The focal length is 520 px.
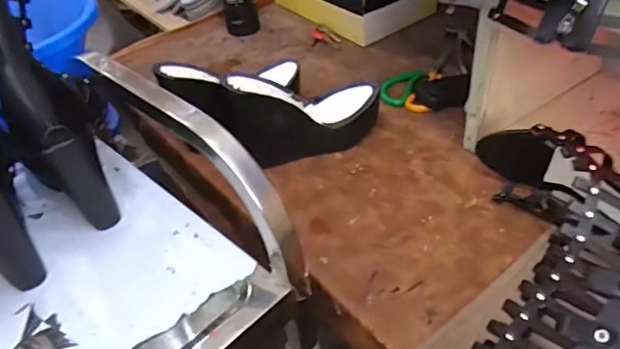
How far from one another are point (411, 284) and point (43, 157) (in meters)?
0.398

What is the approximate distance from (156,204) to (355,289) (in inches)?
10.11

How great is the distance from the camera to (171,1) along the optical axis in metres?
1.187

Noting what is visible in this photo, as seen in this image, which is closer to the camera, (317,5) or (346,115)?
(346,115)

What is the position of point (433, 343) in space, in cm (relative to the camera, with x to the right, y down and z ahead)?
(11.9, 16.2, 50.4)

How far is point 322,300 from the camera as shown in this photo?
571 millimetres

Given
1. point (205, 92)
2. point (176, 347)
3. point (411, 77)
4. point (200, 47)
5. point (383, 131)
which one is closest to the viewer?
point (176, 347)

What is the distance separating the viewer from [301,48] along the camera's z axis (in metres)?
0.985

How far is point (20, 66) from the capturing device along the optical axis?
0.473 metres

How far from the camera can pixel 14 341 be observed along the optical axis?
0.514 m

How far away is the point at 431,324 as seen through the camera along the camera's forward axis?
1.710ft

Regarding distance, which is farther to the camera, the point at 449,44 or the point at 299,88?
the point at 449,44

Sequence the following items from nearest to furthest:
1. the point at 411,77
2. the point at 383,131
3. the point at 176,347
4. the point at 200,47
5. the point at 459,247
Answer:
1. the point at 176,347
2. the point at 459,247
3. the point at 383,131
4. the point at 411,77
5. the point at 200,47

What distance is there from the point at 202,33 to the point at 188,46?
2.08 inches

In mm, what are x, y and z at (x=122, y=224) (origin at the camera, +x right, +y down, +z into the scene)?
(-220, 59, 616)

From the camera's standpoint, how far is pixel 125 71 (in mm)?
608

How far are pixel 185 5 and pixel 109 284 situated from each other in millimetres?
735

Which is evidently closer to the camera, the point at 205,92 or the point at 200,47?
the point at 205,92

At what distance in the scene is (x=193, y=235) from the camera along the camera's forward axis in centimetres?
58.8

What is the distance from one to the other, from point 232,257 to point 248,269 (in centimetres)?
2.4

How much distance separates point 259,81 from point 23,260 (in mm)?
344

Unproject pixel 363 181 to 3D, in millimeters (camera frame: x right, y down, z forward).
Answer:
(70, 9, 691)

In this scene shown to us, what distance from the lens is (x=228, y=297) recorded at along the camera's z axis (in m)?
0.525
